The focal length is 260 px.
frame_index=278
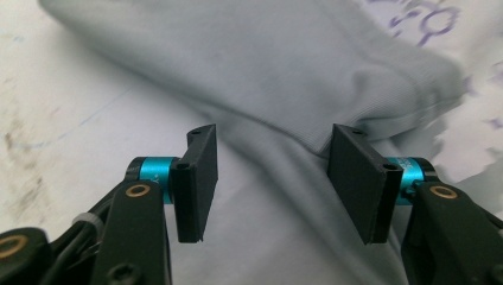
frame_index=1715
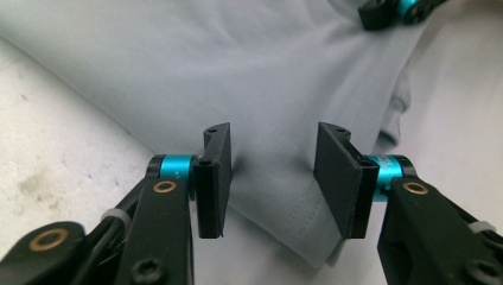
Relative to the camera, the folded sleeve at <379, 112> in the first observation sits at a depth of 96 mm.
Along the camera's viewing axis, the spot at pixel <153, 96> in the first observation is 140 mm out.
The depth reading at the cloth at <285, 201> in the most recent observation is 95 mm.
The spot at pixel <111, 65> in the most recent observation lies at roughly 134 mm from the camera.
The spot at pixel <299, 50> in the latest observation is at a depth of 148 mm.
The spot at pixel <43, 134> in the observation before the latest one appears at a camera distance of 136 mm.
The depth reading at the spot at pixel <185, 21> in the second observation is 153 mm.
